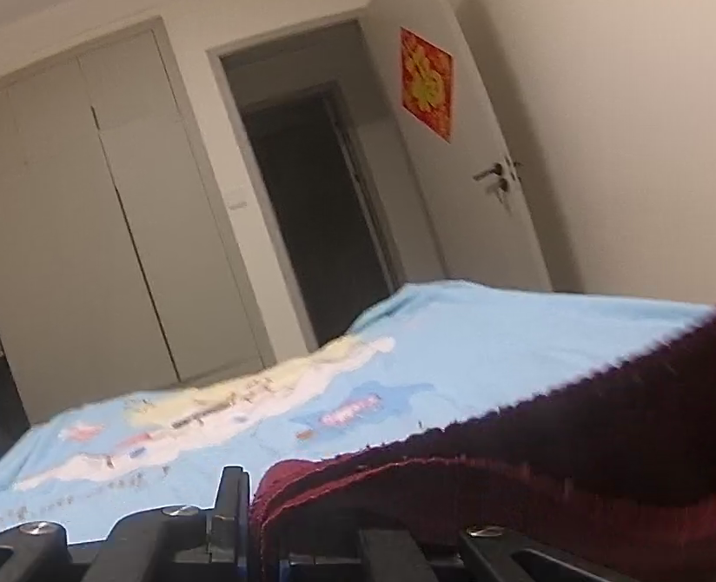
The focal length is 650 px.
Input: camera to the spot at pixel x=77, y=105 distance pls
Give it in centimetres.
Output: 292.3 cm
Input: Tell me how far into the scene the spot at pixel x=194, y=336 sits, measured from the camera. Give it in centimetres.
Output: 301.8 cm
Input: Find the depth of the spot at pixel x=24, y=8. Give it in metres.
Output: 2.734 m
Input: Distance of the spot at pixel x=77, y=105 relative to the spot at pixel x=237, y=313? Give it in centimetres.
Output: 130.5 cm
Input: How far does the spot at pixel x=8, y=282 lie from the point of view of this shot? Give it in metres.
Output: 2.854 m
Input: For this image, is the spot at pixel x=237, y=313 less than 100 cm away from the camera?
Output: no
